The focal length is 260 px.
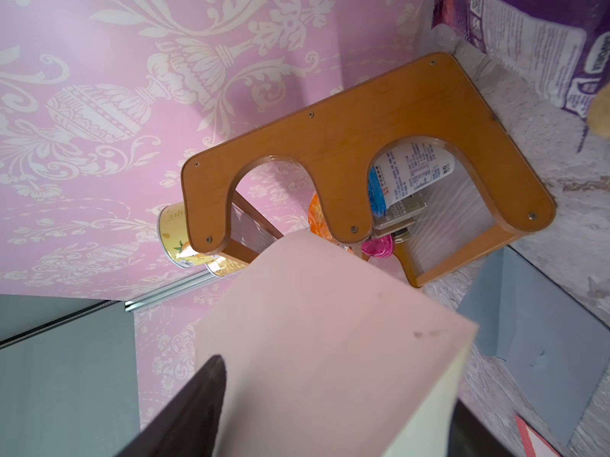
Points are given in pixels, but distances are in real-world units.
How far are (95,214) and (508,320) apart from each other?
2.173 ft

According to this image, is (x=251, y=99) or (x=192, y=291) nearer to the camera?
(x=251, y=99)

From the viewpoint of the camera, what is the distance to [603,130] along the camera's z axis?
0.101m

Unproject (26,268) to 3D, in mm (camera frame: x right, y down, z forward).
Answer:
(-572, 77, 545)

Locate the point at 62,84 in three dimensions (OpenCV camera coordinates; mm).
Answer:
(-248, -137, 267)

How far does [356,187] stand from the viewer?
0.777 ft

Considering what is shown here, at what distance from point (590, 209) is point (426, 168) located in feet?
0.445

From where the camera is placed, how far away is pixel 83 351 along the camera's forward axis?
0.938 m

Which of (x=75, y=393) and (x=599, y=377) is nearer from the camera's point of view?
(x=599, y=377)

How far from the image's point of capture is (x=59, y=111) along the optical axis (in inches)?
11.42

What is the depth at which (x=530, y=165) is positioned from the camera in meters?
0.209

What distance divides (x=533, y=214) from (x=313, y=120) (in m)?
0.209

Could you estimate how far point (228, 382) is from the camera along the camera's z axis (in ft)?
0.358

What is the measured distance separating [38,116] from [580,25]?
45.6 centimetres

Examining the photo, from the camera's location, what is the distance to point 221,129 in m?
0.378

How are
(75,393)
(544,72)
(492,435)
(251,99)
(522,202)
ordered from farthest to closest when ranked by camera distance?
(75,393)
(251,99)
(522,202)
(544,72)
(492,435)

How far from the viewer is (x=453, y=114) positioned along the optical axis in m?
0.236
